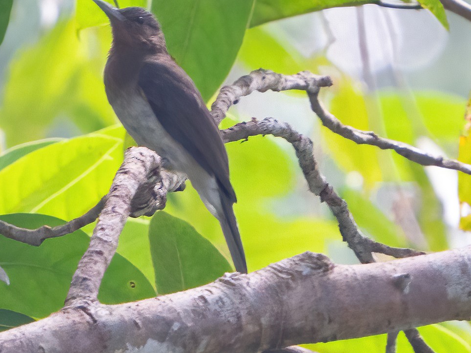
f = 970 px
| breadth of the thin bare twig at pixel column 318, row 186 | 13 mm |
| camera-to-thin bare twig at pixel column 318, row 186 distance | 711 mm |
